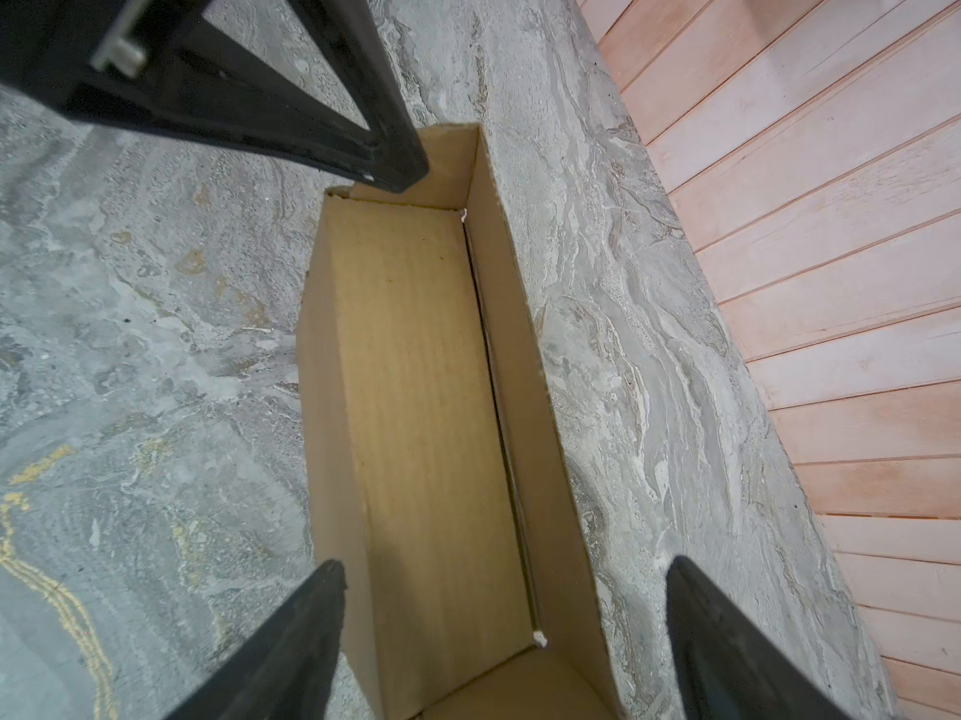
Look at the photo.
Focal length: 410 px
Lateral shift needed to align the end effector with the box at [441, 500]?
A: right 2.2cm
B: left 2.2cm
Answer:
B: left 2.2cm
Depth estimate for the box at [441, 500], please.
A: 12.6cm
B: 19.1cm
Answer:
A: 12.6cm
